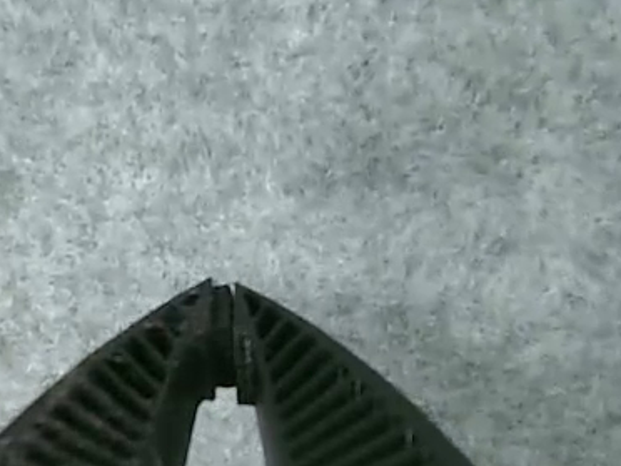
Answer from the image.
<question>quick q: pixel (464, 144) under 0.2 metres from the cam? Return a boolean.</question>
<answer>true</answer>
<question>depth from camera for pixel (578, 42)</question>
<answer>about 141 millimetres</answer>
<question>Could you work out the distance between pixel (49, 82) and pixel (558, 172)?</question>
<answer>about 97 millimetres</answer>
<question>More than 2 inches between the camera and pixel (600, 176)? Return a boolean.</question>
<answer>true</answer>
